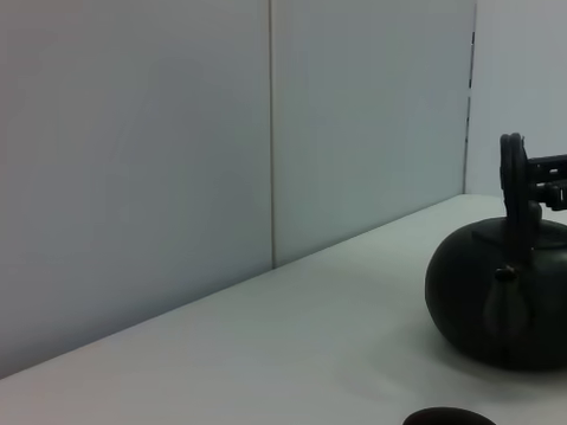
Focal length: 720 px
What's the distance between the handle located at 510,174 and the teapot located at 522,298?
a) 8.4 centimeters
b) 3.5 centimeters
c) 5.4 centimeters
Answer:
a
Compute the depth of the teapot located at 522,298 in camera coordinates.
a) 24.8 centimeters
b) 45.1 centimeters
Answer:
b
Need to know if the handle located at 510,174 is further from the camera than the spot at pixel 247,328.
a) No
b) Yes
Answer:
a
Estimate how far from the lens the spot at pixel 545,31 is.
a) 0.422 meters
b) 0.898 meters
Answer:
b
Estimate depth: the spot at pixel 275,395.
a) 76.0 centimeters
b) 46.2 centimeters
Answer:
b
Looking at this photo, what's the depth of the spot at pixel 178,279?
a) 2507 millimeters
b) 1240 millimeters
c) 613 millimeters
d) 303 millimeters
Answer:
c
